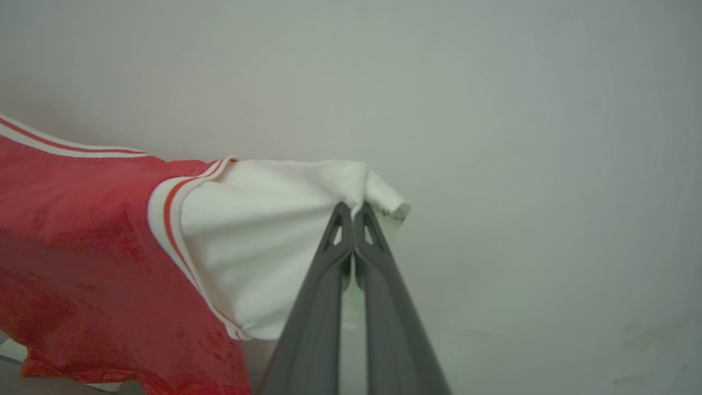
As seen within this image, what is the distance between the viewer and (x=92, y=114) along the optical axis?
22.0 centimetres

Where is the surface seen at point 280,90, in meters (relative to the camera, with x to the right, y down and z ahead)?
(-0.054, -0.081, 0.205)

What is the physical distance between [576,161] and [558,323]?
19.1cm

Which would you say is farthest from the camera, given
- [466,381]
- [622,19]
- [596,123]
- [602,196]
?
[466,381]

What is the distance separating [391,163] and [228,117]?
13.7cm

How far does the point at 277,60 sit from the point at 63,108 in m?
0.198

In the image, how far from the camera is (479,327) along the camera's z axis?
0.985 ft

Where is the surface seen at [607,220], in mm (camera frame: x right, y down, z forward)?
(228, 20, 234)

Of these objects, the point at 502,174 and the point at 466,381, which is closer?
the point at 502,174

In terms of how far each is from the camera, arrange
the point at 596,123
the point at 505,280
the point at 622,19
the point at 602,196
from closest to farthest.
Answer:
the point at 622,19 → the point at 596,123 → the point at 602,196 → the point at 505,280

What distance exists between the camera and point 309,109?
20.9cm

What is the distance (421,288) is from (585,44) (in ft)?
0.792

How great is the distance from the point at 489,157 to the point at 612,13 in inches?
4.79

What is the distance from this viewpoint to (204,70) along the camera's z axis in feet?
0.661

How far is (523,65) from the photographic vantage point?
7.39 inches

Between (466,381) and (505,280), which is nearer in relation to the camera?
(505,280)

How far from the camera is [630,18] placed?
16.9 cm

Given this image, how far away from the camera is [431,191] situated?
233 millimetres

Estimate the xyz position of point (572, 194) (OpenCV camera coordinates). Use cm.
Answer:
(18.8, -0.2, 22.6)

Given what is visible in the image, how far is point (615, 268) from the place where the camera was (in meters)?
0.256

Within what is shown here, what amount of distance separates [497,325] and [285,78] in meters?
0.327

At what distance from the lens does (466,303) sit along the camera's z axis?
28.6 cm
